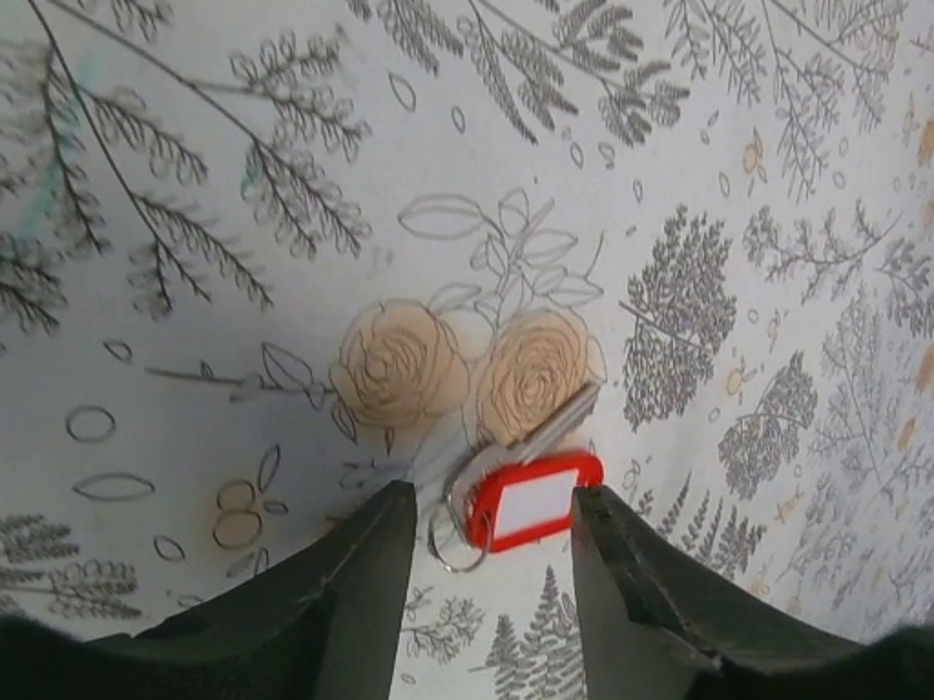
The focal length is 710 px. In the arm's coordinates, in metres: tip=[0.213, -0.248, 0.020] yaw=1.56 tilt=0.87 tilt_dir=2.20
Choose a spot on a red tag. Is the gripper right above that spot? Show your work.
Red tag: pixel (524, 500)
Going straight down, the gripper lands at: (446, 479)
Error right in the image ≈ 0.023 m
Error up in the image ≈ -0.014 m
Image right, in the arm's axes = (cos(yaw), sin(yaw)) = (cos(1.56), sin(1.56)) = (0.011, 1.000)
Image up, in the arm's axes = (-sin(yaw), cos(yaw)) = (-1.000, 0.011)
Move = error right * image right + error up * image up = 0.023 * (0.011, 1.000) + (-0.014) * (-1.000, 0.011) = (0.014, 0.023) m
Goal = tip + move = (0.213, -0.248) + (0.014, 0.023) = (0.227, -0.225) m
Distance to move = sqrt(0.014^2 + 0.023^2) = 0.027 m
Lined up (within 0.02 m)? 0.027 >= 0.02, so no
